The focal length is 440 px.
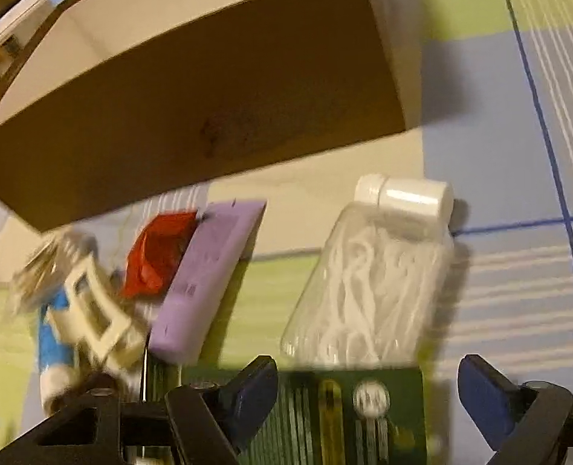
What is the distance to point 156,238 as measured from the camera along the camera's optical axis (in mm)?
276

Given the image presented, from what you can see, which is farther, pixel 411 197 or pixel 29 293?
pixel 29 293

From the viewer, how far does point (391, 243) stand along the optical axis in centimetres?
21.0

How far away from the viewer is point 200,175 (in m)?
0.31

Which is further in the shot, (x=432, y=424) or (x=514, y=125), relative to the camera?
(x=514, y=125)

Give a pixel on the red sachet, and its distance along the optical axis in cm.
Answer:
(155, 249), 27.3 cm

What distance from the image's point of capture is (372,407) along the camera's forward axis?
0.528 feet

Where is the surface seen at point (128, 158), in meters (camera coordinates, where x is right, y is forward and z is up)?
(-0.111, 0.297, 0.051)

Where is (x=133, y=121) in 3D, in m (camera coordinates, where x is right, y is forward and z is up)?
(-0.098, 0.268, 0.069)

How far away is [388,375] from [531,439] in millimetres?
103

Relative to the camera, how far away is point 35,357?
0.31 metres

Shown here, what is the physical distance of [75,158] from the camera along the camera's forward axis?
0.975 ft

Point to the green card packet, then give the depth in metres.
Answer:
(338, 417), 0.164 metres

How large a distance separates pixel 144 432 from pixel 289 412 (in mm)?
98

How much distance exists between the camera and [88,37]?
468 mm

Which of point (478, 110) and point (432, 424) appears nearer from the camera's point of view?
point (432, 424)

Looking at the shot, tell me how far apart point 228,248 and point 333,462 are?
5.41 inches

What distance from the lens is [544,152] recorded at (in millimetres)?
222

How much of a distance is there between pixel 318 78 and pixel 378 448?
18.7 centimetres

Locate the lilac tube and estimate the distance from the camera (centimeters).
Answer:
[209, 278], 24.7 centimeters
